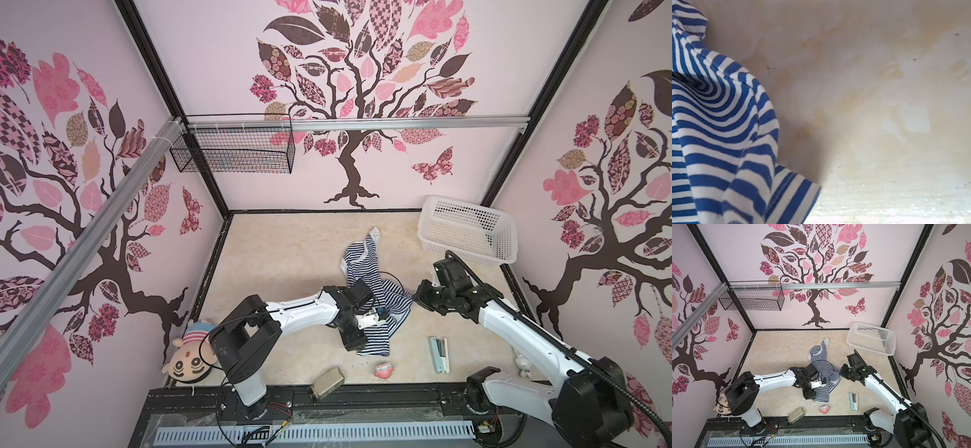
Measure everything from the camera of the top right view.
Compute the depth of point (x=674, y=72) in camera coordinates. Give it in inches.
7.3 in

is point (x=952, y=59) further away than 10 in from cam
no

distance camera point (x=905, y=14)
Give it in inches.
6.8 in

From the camera, how far is point (x=915, y=60) in inches?
6.9 in

Could you estimate how far point (x=784, y=20) is from the camera in inches?
7.5 in

